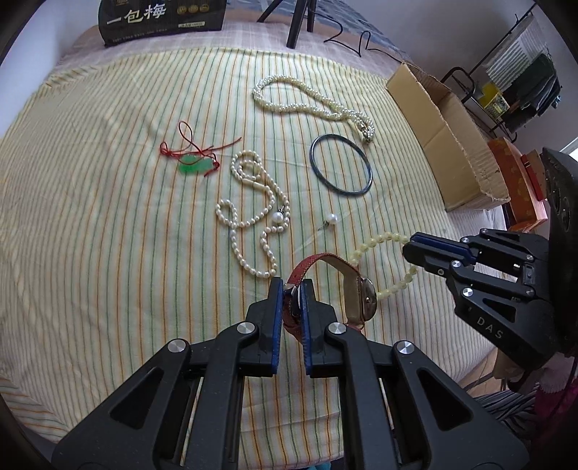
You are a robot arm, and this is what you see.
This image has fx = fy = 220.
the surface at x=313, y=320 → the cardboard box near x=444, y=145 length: 10.9 in
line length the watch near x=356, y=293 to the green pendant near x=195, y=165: 6.0 in
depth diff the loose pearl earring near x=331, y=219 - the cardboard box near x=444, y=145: -1.9 in
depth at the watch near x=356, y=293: 5.3 in
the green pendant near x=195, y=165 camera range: 6.4 in
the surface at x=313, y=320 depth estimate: 3.3 in
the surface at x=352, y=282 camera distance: 5.5 in
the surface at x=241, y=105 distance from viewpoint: 7.8 in
